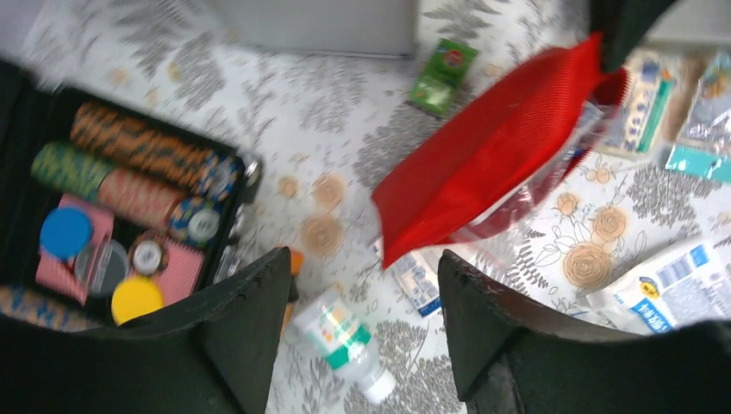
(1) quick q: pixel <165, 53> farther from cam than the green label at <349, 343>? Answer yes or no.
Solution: yes
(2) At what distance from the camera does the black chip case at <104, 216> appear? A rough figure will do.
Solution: Its depth is about 14in.
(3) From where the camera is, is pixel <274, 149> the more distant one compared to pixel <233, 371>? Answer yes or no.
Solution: yes
